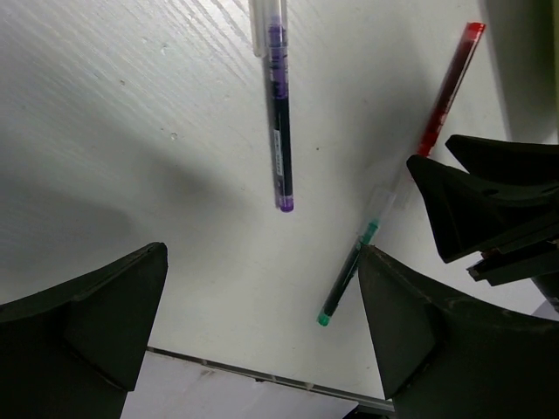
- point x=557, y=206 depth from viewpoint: 0.147 metres
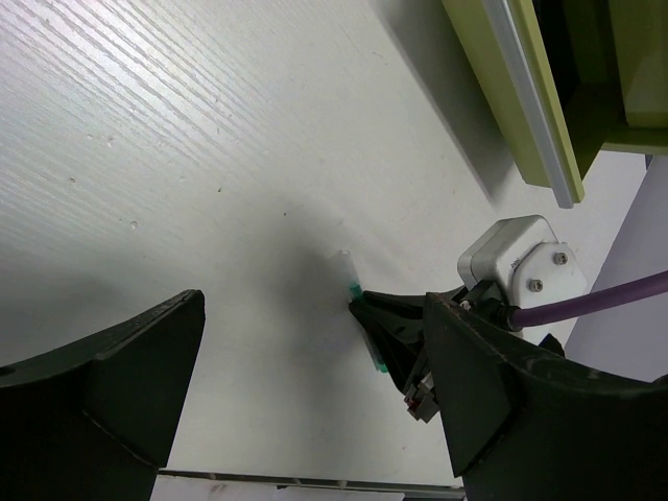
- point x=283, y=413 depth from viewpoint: 0.320 metres
